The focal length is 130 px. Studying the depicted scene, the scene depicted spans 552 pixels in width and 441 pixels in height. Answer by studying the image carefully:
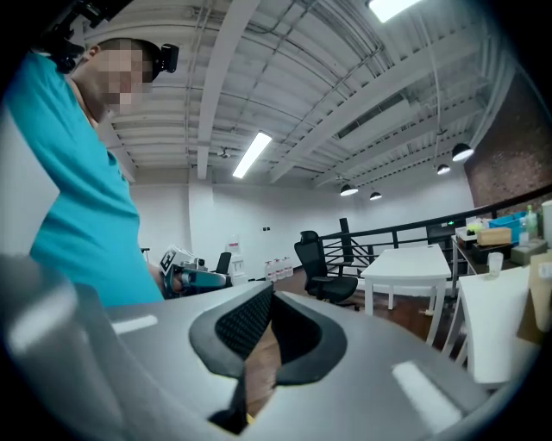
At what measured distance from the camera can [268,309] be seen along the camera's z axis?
9.2cm

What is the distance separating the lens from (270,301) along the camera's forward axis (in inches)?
3.75

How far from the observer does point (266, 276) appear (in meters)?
3.585

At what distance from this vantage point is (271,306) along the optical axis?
94mm
